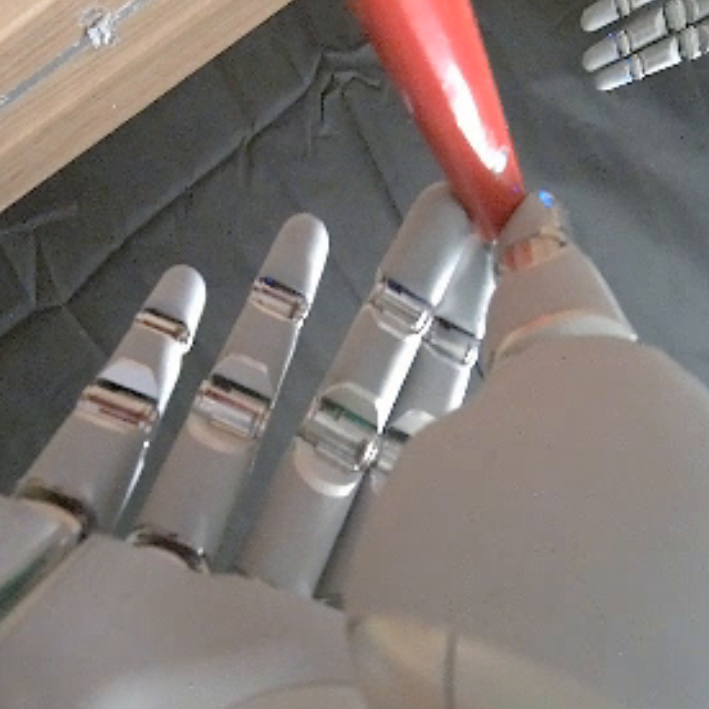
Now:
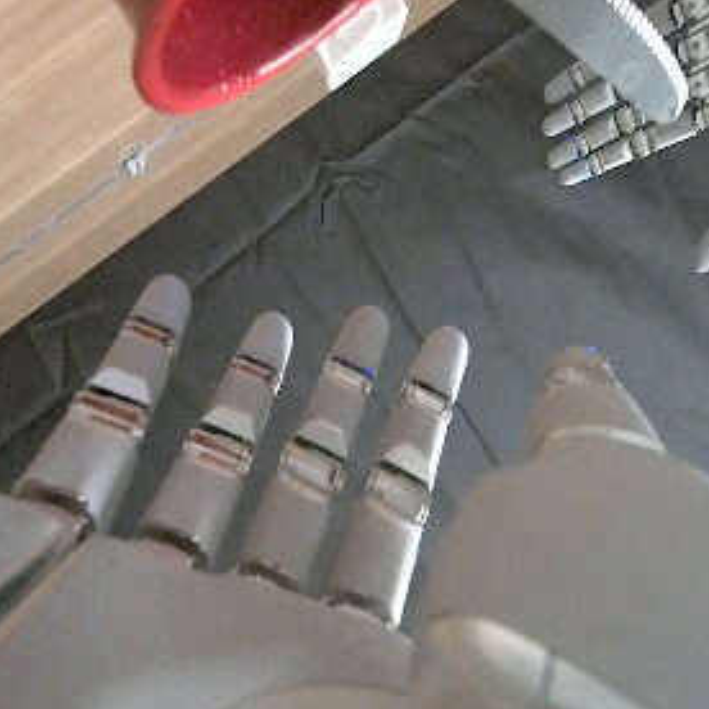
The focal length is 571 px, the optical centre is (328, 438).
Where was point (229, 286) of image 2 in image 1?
[218, 194]
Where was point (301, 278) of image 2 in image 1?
[298, 188]
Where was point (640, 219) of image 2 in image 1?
[673, 139]
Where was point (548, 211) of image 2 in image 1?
[573, 124]
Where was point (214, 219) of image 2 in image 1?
[201, 115]
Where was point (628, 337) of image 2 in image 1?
[646, 270]
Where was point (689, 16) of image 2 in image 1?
out of view
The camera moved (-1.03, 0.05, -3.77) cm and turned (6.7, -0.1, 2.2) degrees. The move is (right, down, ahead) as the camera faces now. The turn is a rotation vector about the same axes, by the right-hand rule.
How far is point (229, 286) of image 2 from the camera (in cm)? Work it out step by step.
Match in image 1: (218, 194)
Lens distortion: small, but non-square pixels can throw off triangulation
Depth ≈ 72.8 cm
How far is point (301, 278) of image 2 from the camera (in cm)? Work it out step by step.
Match in image 1: (298, 188)
Lens distortion: small, but non-square pixels can throw off triangulation
Depth ≈ 74.1 cm
